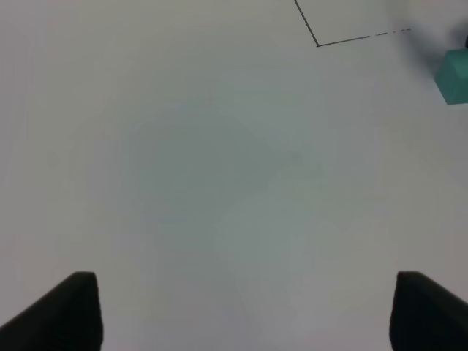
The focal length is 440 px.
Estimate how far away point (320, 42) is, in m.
0.537
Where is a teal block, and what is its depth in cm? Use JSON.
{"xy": [455, 77], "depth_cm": 46.7}
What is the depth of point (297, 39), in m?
0.539
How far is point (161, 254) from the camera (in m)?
0.380
